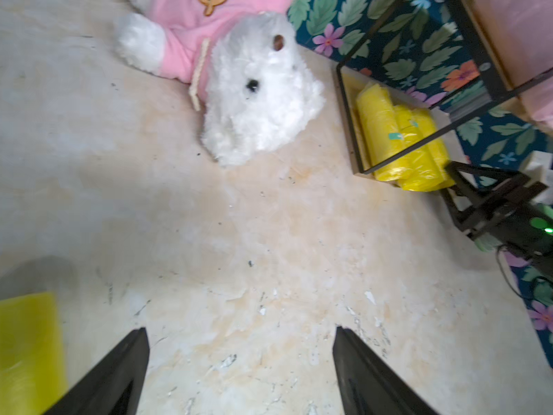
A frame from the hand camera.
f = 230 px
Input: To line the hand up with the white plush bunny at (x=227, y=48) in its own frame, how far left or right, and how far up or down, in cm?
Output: Left: 1.6cm and up: 11.5cm.
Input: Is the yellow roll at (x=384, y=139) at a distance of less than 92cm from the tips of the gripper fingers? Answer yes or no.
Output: Yes.
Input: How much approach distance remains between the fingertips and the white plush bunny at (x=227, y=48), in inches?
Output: Approx. 7.5in.
